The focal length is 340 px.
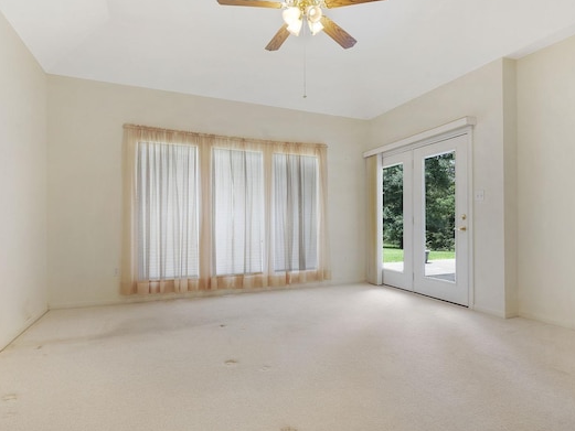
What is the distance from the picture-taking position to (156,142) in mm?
4435

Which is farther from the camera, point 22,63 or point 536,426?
point 22,63

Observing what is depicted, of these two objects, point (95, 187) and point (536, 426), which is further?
point (95, 187)

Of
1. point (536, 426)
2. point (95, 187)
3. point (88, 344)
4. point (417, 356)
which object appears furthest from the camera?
point (95, 187)

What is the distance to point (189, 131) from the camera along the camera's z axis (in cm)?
461

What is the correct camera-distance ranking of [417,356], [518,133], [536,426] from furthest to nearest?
[518,133] > [417,356] > [536,426]

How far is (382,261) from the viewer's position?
17.6ft

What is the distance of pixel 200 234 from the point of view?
15.0 feet

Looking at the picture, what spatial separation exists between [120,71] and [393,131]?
3741mm

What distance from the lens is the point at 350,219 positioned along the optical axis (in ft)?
18.1

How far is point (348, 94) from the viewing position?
4.99m

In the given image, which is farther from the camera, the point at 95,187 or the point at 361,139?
the point at 361,139

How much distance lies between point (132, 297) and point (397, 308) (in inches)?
129

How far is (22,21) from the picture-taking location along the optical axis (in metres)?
3.16

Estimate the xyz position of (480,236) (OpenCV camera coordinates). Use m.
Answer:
(2.17, 0.24, 3.66)

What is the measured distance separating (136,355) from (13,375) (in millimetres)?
740

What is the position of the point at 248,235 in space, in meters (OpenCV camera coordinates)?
(-0.54, 0.28, 4.82)

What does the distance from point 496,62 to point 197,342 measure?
13.5 ft

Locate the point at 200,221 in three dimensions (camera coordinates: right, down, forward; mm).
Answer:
(-1155, 75, 4572)

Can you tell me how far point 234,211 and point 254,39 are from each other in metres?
2.18

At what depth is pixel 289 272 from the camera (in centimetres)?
504

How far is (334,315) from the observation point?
3658mm

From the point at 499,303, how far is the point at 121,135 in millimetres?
4817
